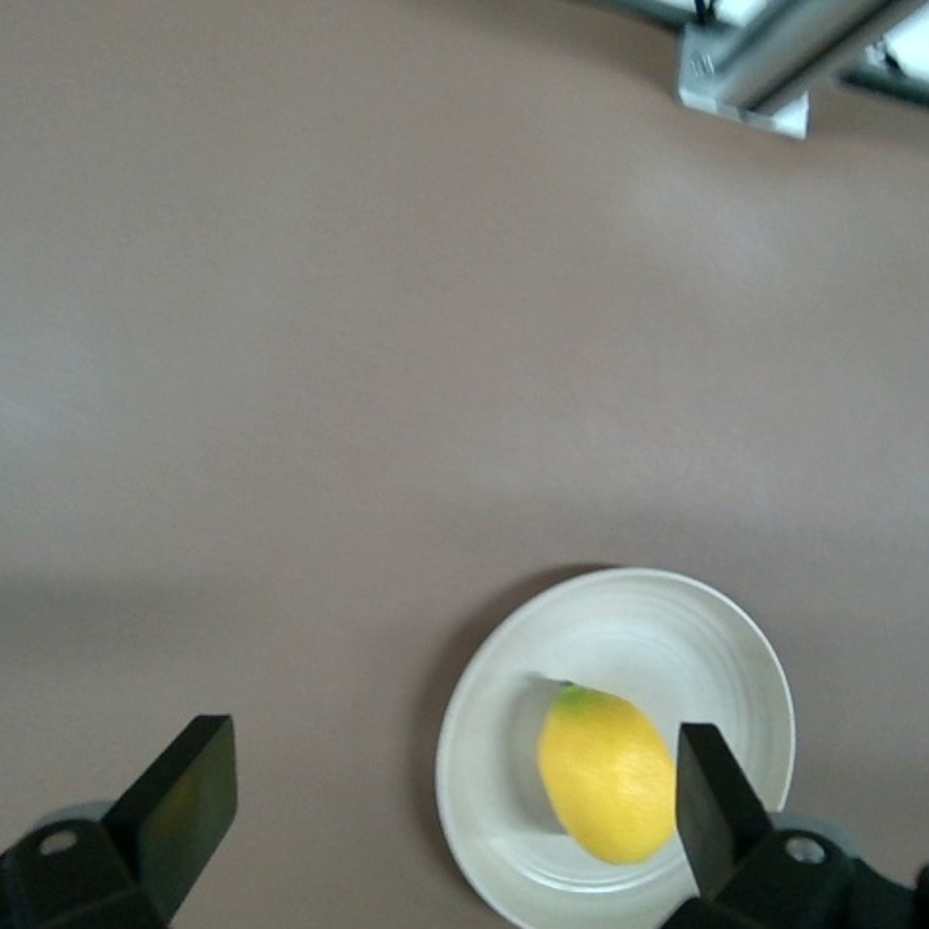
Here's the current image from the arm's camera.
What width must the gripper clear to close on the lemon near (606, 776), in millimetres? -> 61 mm.
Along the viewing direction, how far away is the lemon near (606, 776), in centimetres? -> 34.1 cm.
